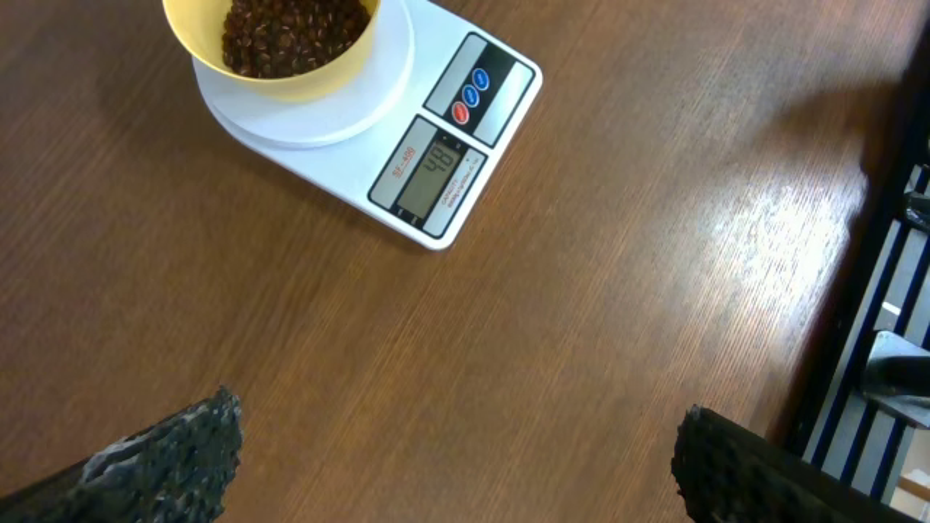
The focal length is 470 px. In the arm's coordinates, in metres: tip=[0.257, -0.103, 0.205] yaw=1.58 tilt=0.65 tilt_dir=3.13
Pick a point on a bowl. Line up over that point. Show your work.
Bowl: pixel (324, 82)
Spot straight below the gripper: (457, 377)
Offset right in the picture ≈ -0.077 m
Offset up in the picture ≈ 0.167 m
Picture right, in the arm's axes = (cos(yaw), sin(yaw)) = (cos(1.58), sin(1.58)) = (-0.009, 1.000)
Picture up, in the arm's axes = (-sin(yaw), cos(yaw)) = (-1.000, -0.009)
Move = offset right · picture right + offset up · picture up = -0.077 · (-0.009, 1.000) + 0.167 · (-1.000, -0.009) = (-0.166, -0.079) m
New position = tip + move = (0.257, -0.103) + (-0.166, -0.079) = (0.091, -0.182) m
Length of the move = √((-0.166)² + (-0.079)²) = 0.184 m
Already lined up (within 0.02 m)? 0.184 ≥ 0.02, so no
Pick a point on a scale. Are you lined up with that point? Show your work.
Scale: pixel (398, 143)
Spot straight below the gripper: (457, 377)
Offset right in the picture ≈ -0.041 m
Offset up in the picture ≈ 0.151 m
Picture right, in the arm's axes = (cos(yaw), sin(yaw)) = (cos(1.58), sin(1.58)) = (-0.009, 1.000)
Picture up, in the arm's axes = (-sin(yaw), cos(yaw)) = (-1.000, -0.009)
Move = offset right · picture right + offset up · picture up = -0.041 · (-0.009, 1.000) + 0.151 · (-1.000, -0.009) = (-0.151, -0.042) m
New position = tip + move = (0.257, -0.103) + (-0.151, -0.042) = (0.106, -0.145) m
Length of the move = √((-0.151)² + (-0.042)²) = 0.157 m
Lined up (within 0.02 m)? 0.157 ≥ 0.02, so no
